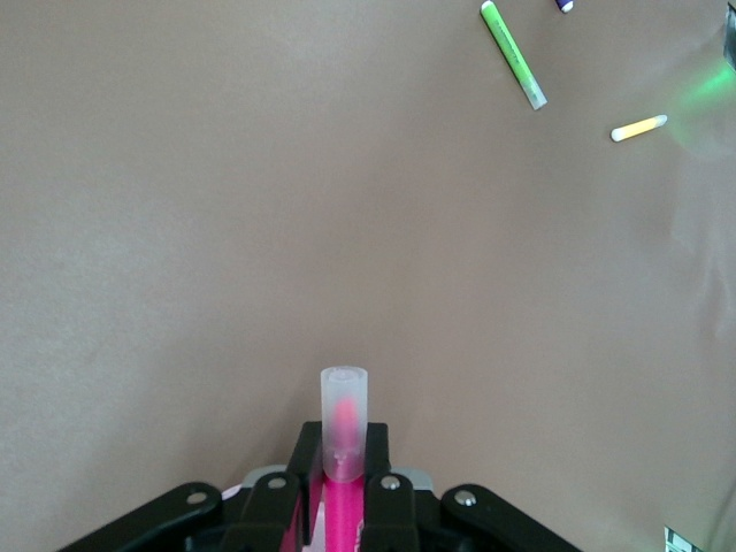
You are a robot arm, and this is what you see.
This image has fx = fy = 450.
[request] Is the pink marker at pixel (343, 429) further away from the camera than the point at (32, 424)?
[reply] Nope
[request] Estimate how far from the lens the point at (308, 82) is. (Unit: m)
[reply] 0.370 metres
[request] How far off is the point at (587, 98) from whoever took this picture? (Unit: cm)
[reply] 55.5 centimetres
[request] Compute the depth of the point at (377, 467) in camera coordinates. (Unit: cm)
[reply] 12.9 centimetres
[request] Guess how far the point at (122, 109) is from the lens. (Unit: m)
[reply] 0.296 metres
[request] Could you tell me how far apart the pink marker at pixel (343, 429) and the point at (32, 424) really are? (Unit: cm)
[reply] 20.0 centimetres
